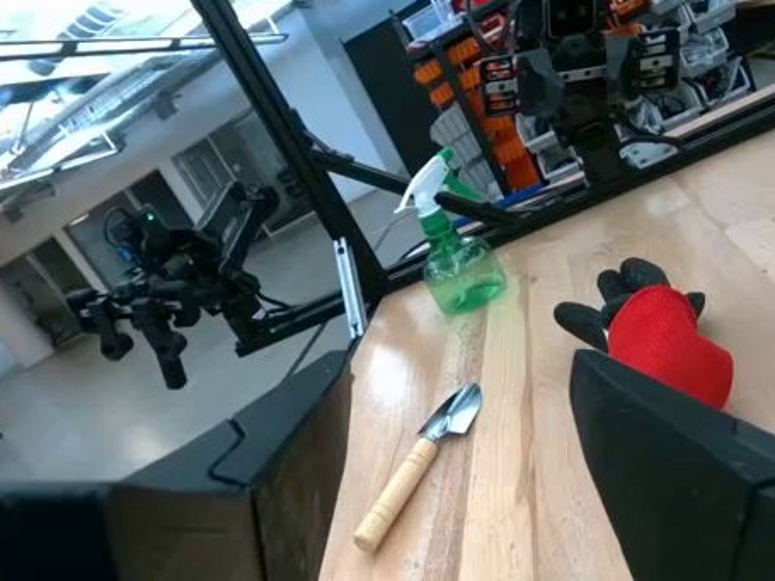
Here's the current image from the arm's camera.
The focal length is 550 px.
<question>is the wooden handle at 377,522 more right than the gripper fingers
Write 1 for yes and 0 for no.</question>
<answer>0</answer>
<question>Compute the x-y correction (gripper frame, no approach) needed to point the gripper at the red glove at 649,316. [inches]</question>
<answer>The alignment correction needed for the red glove at 649,316 in gripper coordinates is 5.4 inches right and 3.3 inches down.</answer>
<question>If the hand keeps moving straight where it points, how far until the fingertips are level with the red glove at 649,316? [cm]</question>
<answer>The red glove at 649,316 lies ahead of the gripper tips, along the gripper axis, by 20.6 centimetres.</answer>
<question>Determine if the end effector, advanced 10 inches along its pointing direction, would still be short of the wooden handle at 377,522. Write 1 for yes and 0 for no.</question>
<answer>0</answer>
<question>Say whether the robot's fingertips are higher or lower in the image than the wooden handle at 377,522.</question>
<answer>The robot's fingertips are higher in the image.</answer>
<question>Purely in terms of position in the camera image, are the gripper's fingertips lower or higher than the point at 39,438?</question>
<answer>The gripper's fingertips are higher in the camera image.</answer>
